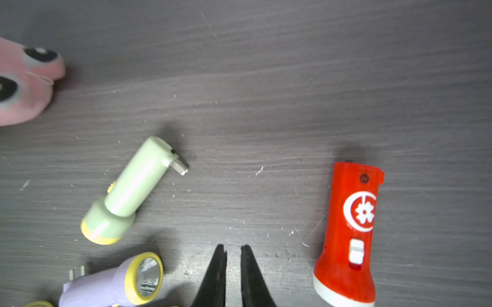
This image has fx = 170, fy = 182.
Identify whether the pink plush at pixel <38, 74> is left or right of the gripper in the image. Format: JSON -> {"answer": "left"}
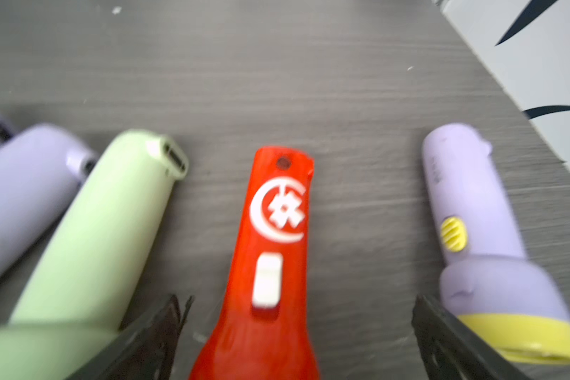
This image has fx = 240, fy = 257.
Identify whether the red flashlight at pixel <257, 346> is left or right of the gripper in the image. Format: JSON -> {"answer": "left"}
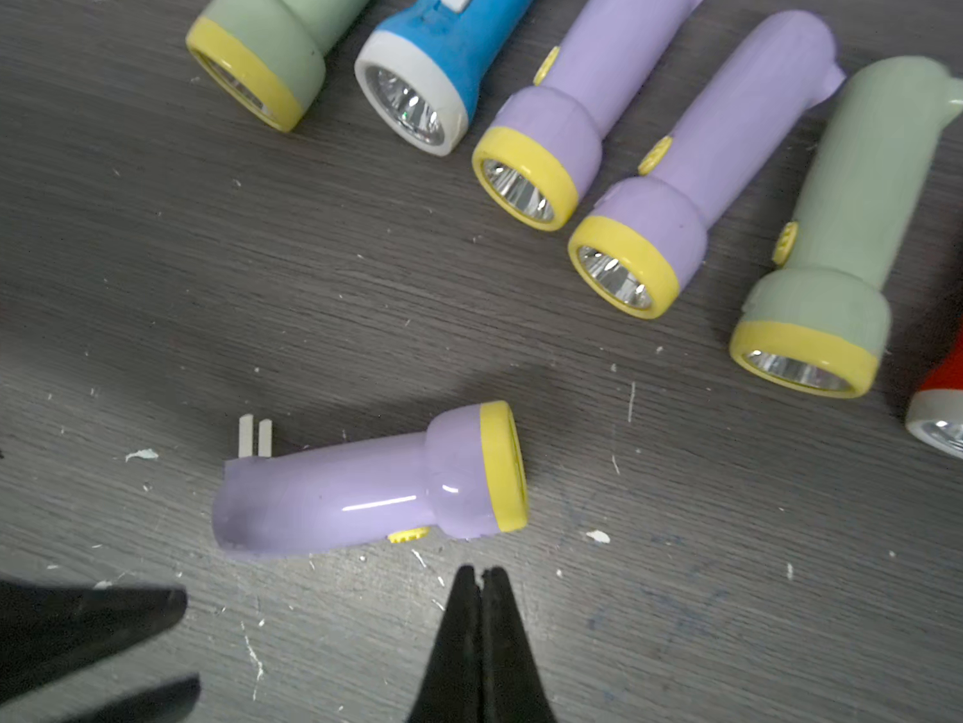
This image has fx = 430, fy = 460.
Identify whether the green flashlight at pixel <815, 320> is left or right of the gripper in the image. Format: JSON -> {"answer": "right"}
